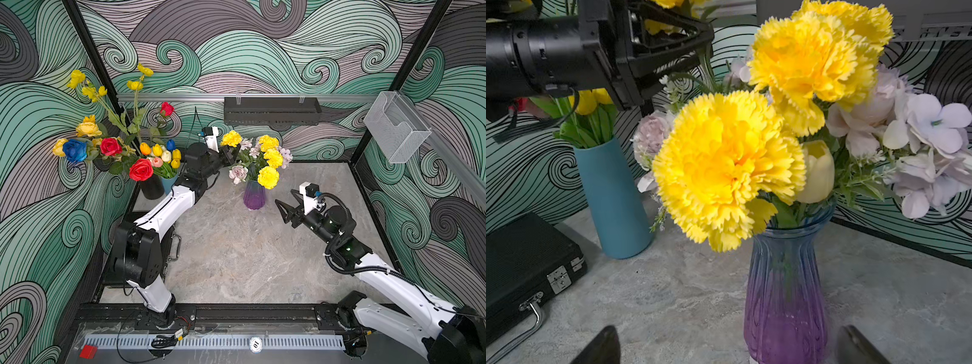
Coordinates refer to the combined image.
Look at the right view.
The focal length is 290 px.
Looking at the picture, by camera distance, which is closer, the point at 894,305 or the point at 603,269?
the point at 894,305

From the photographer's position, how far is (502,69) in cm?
21.7

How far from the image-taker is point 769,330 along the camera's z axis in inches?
12.93

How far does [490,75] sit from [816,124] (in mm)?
246

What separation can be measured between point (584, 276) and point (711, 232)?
19.31 inches

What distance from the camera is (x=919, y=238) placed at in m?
0.547

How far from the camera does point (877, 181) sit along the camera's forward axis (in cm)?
21.4

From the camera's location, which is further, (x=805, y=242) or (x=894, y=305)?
(x=894, y=305)

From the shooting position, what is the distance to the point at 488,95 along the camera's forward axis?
0.754 feet

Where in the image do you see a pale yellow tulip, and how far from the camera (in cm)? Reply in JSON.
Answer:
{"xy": [818, 171], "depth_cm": 19.4}

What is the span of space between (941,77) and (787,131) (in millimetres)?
434

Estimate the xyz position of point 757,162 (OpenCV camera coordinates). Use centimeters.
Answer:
(1.3, -0.8, 13.2)

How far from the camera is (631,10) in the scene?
220 millimetres

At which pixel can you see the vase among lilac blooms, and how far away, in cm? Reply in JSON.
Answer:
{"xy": [786, 297], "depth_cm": 30.7}

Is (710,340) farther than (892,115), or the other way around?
(710,340)

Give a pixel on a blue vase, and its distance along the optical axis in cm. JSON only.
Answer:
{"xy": [612, 202], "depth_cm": 50.3}

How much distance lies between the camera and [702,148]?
13.6 cm

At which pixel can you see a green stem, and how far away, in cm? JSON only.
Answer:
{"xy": [705, 61], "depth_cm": 26.6}

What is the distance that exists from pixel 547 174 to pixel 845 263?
0.678 m

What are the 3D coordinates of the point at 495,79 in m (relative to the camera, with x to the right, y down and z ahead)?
(-0.183, -0.075, 0.220)

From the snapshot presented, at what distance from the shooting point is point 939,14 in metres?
0.283
